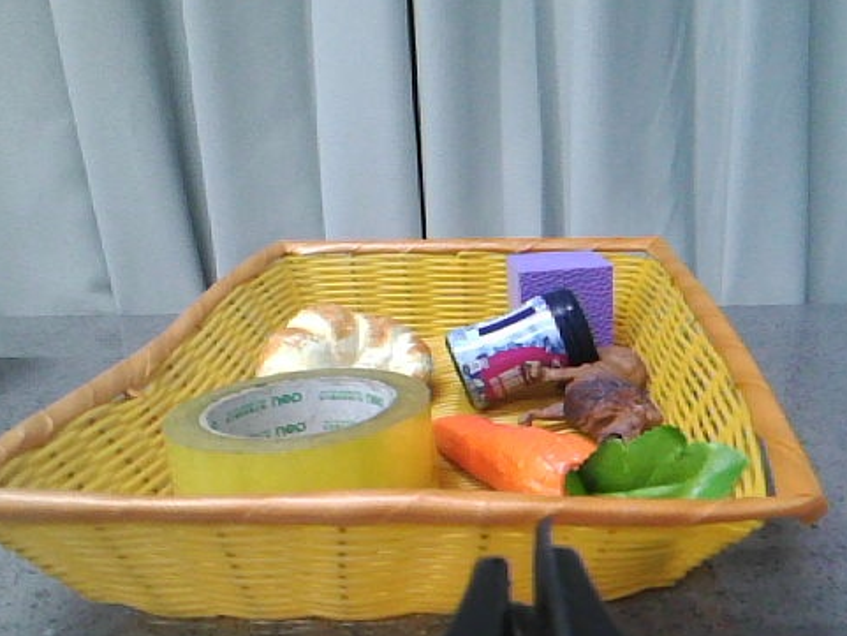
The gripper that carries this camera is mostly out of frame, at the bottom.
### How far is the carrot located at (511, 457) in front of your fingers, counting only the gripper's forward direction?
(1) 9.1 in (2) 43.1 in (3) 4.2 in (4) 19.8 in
1

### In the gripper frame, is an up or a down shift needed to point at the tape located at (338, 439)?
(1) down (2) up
1

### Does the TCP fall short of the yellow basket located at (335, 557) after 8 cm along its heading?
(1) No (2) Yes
2

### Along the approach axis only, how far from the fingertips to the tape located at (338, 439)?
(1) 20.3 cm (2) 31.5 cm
1

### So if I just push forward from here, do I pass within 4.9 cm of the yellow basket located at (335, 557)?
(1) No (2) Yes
1

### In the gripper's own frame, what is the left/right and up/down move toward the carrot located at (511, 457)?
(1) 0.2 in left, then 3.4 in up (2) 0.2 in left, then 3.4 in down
2

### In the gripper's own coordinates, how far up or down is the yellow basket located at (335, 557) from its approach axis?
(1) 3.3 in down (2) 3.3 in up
1

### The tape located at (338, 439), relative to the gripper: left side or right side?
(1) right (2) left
2

